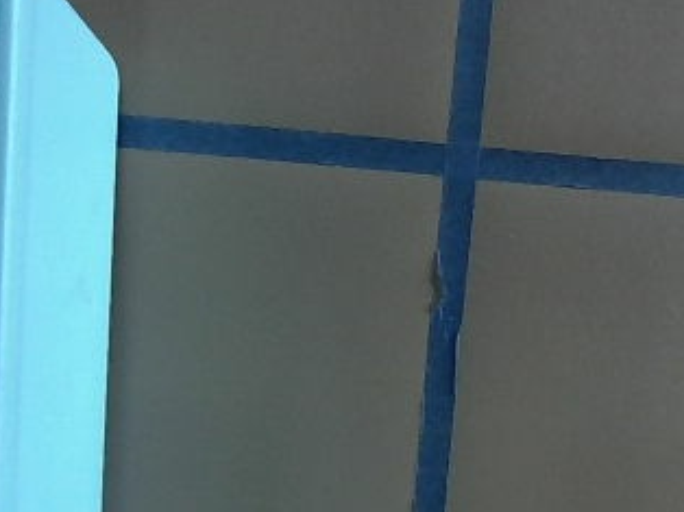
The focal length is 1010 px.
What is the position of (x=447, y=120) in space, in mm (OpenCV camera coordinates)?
(33, -42, 312)

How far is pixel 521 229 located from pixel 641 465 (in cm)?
8.3

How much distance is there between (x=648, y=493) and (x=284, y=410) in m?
0.117

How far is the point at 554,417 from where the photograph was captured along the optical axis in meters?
0.308

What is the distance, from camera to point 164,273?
31.8 centimetres

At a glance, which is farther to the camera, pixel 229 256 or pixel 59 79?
pixel 229 256

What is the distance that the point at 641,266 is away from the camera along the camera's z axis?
0.307 meters

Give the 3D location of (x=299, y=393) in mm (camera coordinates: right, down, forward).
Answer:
(-13, 43, 314)

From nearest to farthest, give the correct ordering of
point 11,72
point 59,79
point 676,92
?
point 11,72 < point 59,79 < point 676,92

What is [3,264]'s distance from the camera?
0.213m

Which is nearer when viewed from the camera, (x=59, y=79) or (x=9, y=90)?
(x=9, y=90)

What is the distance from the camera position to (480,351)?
0.310 m

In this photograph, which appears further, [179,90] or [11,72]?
[179,90]

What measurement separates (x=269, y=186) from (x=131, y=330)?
0.061m

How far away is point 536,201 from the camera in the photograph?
12.20 inches

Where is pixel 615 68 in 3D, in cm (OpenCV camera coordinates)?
(8.5, -5.8, 30.9)

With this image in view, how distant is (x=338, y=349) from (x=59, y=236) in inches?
3.74

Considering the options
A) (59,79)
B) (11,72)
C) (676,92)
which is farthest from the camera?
(676,92)

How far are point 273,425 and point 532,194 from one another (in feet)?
0.354

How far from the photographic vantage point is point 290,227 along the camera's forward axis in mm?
315

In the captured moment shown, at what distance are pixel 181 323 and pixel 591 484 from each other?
13.7 cm

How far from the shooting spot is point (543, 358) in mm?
309

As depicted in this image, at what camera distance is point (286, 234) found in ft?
1.035
